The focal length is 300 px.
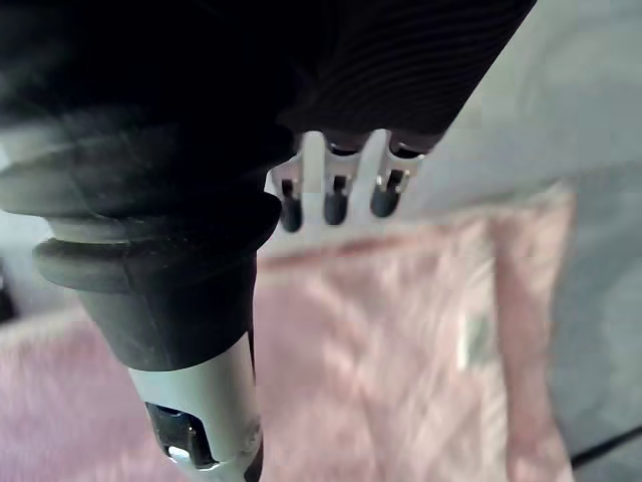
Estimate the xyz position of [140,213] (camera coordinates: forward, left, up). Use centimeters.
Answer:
(4.8, 2.8, 0.6)

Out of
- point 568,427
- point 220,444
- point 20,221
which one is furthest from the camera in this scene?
point 568,427

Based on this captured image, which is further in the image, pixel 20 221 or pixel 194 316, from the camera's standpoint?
pixel 20 221

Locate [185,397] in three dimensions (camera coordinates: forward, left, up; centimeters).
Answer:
(6.7, 2.9, -3.2)

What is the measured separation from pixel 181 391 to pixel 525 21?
23.4 cm

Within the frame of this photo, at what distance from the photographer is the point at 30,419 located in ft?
0.561

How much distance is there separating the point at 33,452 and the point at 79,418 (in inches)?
1.50

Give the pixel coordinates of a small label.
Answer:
(474,339)

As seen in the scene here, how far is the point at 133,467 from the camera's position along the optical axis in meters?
0.186

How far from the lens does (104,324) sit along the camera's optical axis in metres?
0.060

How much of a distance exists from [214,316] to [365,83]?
0.201 feet

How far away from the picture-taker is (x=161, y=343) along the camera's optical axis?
0.060m

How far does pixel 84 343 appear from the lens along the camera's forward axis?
166 millimetres

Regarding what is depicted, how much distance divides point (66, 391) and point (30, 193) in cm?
18.0

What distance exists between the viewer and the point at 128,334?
60mm

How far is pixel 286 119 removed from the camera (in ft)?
0.212

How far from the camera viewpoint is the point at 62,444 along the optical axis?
17.7 cm

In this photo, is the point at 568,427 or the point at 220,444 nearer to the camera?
the point at 220,444
